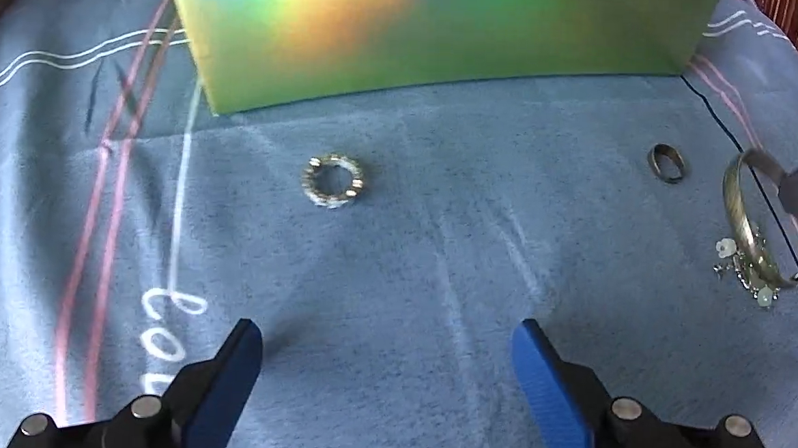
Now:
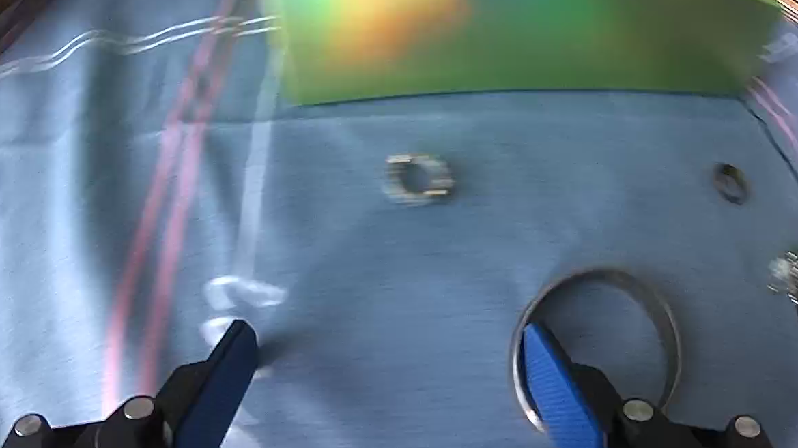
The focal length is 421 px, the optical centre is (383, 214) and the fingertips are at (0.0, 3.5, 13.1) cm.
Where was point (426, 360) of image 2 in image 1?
[345, 360]
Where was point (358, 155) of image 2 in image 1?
[277, 161]
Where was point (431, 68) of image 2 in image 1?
[355, 67]
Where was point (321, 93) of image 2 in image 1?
[243, 101]
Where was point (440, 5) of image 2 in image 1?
[367, 4]
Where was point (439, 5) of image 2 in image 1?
[366, 4]
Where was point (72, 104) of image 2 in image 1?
[14, 126]
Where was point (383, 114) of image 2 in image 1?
[305, 117]
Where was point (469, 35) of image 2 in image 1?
[396, 32]
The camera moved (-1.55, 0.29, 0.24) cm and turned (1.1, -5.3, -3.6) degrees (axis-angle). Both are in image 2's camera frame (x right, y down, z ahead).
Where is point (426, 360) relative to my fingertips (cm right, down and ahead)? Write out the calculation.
Match in image 1: (345, 360)
Lens distortion: too large to triangulate
Depth by eye ~ 11.9 cm
Right of the camera ~ 1.2 cm
Down from the camera ~ 4.3 cm
Offset = (right, down, depth) - fingertips = (1.2, 4.3, 11.9) - (0.0, 3.5, 13.1) = (1.2, 0.8, -1.2) cm
Is that point where the fingertips would close? yes
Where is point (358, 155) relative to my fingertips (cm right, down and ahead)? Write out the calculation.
Match in image 1: (277, 161)
Lens distortion: too large to triangulate
Depth by eye ~ 16.3 cm
Right of the camera = (x - centre x) * depth / focal length = (358 - 383) * 16.3 / 421 = -1.0 cm
Down from the camera = (y - centre y) * depth / focal length = (155 - 214) * 16.3 / 421 = -2.3 cm
Offset = (right, down, depth) - fingertips = (-1.0, -2.3, 16.3) - (0.0, 3.5, 13.1) = (-1.0, -5.8, 3.2) cm
Is that point where the fingertips would close? no
